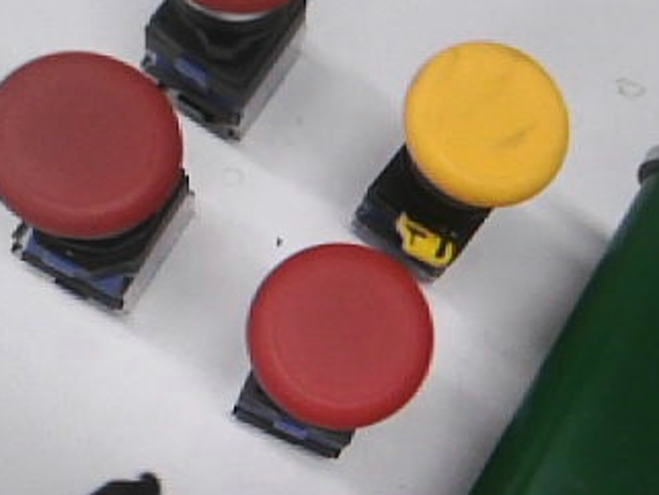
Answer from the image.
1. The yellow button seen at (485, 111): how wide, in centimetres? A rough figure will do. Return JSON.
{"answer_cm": 4}
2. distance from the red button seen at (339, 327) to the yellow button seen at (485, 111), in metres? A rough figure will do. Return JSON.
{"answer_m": 0.06}
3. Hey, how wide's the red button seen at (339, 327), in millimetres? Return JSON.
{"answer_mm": 37}
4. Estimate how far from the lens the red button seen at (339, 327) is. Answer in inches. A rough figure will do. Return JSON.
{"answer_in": 8}
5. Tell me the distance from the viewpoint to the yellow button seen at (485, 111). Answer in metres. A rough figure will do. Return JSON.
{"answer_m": 0.22}
